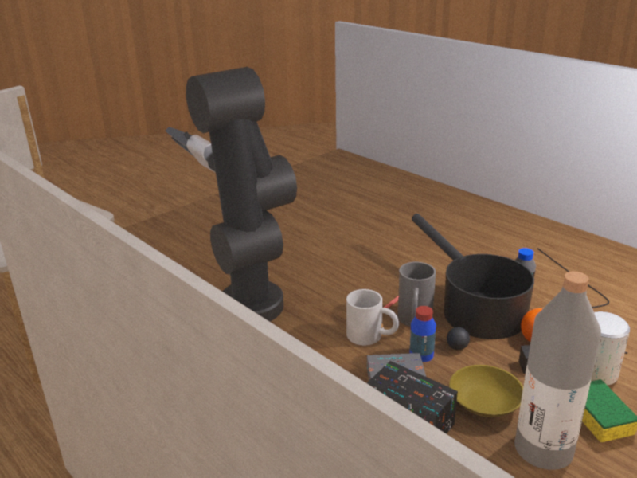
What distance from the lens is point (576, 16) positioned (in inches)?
174.04

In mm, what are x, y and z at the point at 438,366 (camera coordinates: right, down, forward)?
(219, 232, 1198)

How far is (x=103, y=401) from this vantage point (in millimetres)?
1353

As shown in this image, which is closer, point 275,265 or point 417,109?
point 275,265

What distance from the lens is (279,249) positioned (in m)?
1.290

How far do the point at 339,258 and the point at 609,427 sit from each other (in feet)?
2.345

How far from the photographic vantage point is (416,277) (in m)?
1.327

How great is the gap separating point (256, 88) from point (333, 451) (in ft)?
2.219

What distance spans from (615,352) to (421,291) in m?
0.353

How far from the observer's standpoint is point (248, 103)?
1166 millimetres

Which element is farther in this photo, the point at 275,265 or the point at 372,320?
the point at 275,265

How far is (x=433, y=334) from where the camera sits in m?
1.188

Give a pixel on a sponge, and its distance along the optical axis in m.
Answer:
(607, 413), 1.033 m

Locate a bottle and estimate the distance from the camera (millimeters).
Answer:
[423,334], 1179 millimeters

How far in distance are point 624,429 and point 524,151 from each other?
850mm

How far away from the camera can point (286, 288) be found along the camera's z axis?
144.0 cm

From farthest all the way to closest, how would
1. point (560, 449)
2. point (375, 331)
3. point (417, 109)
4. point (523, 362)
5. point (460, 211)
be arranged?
1. point (417, 109)
2. point (460, 211)
3. point (375, 331)
4. point (523, 362)
5. point (560, 449)

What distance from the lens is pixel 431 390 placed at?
1035 mm

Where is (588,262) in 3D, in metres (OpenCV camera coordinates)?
(0.622, 0.054, 1.509)
